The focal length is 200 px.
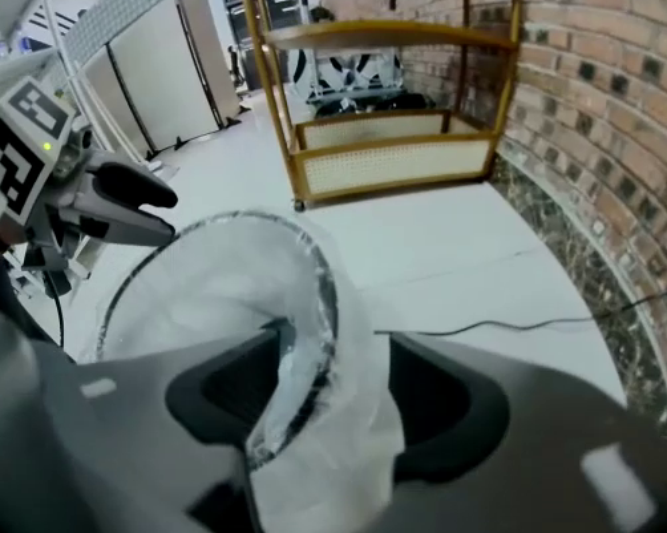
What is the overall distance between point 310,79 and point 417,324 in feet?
4.389

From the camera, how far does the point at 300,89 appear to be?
919 mm

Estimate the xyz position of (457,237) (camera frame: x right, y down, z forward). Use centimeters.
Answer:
(32.6, -6.9, 47.1)

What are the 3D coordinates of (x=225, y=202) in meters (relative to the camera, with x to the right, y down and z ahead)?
(-0.427, -0.241, 0.698)

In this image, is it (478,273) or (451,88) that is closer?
(478,273)

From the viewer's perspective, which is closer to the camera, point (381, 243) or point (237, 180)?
point (381, 243)

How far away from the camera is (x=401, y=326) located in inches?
14.58

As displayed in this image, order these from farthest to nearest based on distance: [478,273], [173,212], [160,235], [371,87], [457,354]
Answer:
[371,87] → [173,212] → [478,273] → [160,235] → [457,354]

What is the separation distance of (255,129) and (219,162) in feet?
1.838

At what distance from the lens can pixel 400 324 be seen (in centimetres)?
37.2

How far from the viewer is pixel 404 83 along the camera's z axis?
0.924 metres

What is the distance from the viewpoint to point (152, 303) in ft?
0.597

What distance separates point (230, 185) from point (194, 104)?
139.0 centimetres

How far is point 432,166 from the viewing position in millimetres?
511

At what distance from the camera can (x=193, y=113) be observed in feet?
4.179

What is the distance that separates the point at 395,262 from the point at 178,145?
7.424 ft

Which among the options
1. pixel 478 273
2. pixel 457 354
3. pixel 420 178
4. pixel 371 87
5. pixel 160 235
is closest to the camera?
pixel 457 354

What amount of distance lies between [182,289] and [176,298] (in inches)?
0.55

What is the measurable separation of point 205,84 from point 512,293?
2307mm

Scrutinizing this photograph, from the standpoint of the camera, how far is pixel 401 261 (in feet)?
1.491

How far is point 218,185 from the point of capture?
2.608 ft

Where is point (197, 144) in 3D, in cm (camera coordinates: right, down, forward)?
(-123.0, -105.5, 136.6)

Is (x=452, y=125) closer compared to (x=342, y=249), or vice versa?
(x=342, y=249)
